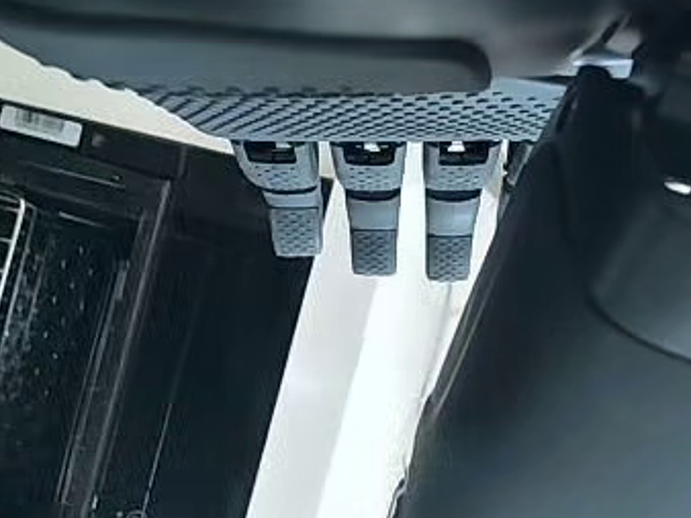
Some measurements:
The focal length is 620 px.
Operator: Would you say the spot at pixel [471, 504] lies more than 4 cm from where the camera is? Yes or no?
Robot: Yes
Operator: Of the spot at pixel [383, 246] and the spot at pixel [585, 220], which has the smaller depth?
Robot: spot at pixel [585, 220]
Operator: What is the distance between the camera and the spot at pixel [448, 461], in centimetres? Number only.
Robot: 7.9
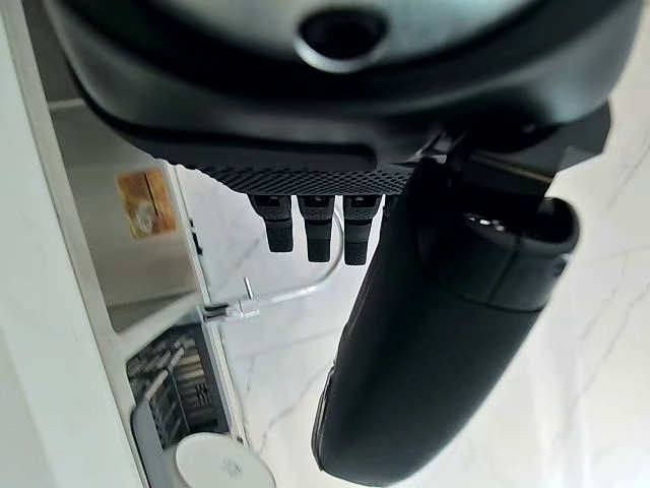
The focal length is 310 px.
Operator: Would you say the spot at pixel [503, 310] lies more than 3 cm from where the camera is? Yes or no?
Robot: Yes
Operator: Of the spot at pixel [144, 220] and the spot at pixel [233, 185], which has the smaller depth?
Robot: spot at pixel [233, 185]
Operator: What is the distance between the camera and the spot at pixel [405, 346], in centimetres? Number only.
Robot: 7.1
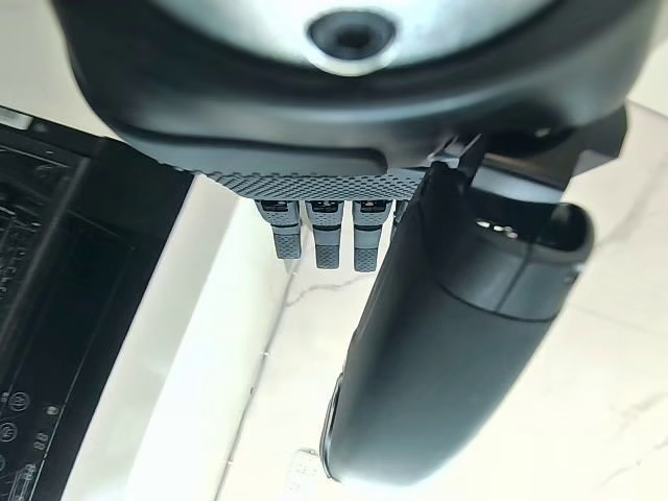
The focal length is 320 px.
Operator: Would you say the spot at pixel [427, 286] lies more than 8 cm from where the camera is? Yes or no?
Robot: No
Operator: Of the spot at pixel [109, 419] and the spot at pixel [63, 92], which has the smaller depth?
Robot: spot at pixel [109, 419]
Operator: What is the distance between the camera and the spot at pixel [104, 328], in centimetres? Number only.
Robot: 26.4
